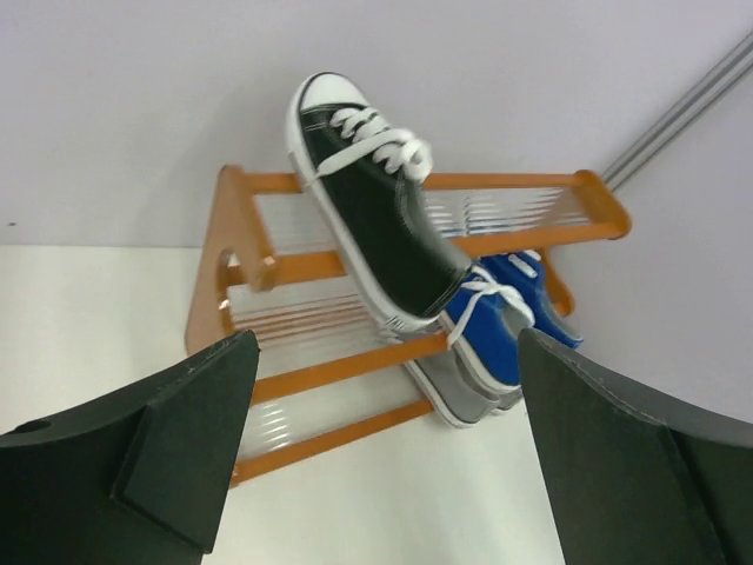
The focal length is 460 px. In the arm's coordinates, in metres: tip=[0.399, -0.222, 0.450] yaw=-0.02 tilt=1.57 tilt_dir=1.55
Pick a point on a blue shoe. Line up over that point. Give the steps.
Blue shoe: pixel (521, 271)
Where the gripper would land: (205, 555)
Gap right in the image ~ 0.271 m
Gap up in the image ~ 0.291 m
Image right, in the arm's axes = (cos(yaw), sin(yaw)) = (cos(-0.02), sin(-0.02)) = (1.000, -0.020)
Image up, in the arm's axes = (-sin(yaw), cos(yaw)) = (0.020, 1.000)
Move = gap right * image right + gap up * image up = 0.271 * (1.000, -0.020) + 0.291 * (0.020, 1.000) = (0.277, 0.286) m
New position = tip + move = (0.399, -0.222) + (0.277, 0.286) = (0.676, 0.064) m
Length of the move = sqrt(0.277**2 + 0.286**2) = 0.398 m
Lined up before moving (within 0.02 m)? 0.398 >= 0.02, so no
